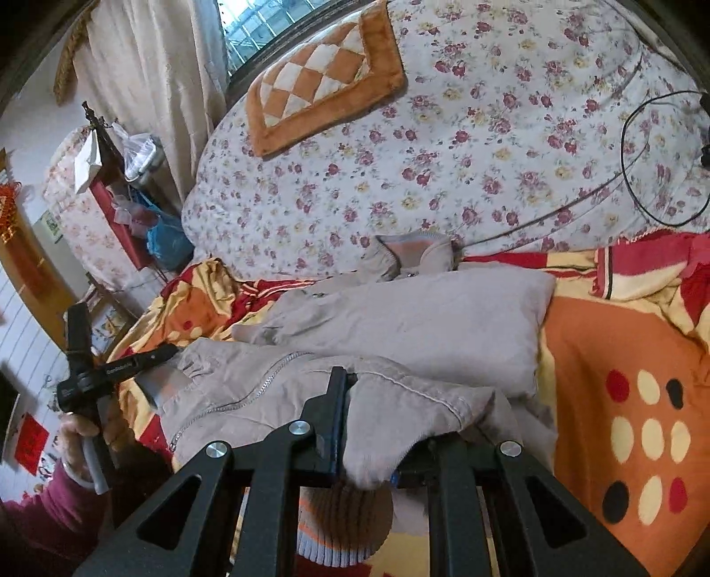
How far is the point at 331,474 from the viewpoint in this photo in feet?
0.220

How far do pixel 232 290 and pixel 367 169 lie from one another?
483 millimetres

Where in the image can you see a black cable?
[623,155]

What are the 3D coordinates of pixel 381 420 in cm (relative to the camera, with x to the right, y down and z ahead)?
(0.7, 4.0, 8.8)

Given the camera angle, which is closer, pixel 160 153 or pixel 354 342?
pixel 354 342

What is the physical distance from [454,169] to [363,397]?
0.402m

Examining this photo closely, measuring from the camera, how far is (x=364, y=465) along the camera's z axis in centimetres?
7.3

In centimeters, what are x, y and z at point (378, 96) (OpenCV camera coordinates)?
(3.2, -35.9, 37.4)

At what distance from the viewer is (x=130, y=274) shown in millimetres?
1195

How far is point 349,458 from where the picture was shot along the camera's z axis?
0.076m

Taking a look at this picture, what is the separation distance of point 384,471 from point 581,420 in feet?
0.642

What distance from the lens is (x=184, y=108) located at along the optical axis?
2.044ft

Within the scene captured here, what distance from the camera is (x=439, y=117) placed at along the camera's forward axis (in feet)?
1.219

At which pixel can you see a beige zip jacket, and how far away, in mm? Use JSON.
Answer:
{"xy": [413, 320], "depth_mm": 297}

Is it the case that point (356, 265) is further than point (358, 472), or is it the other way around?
point (356, 265)

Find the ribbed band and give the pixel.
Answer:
[342, 519]

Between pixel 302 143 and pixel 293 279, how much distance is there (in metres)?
0.312

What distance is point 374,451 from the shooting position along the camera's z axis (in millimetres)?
76

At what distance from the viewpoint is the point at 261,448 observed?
7.0cm

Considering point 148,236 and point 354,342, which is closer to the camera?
point 354,342
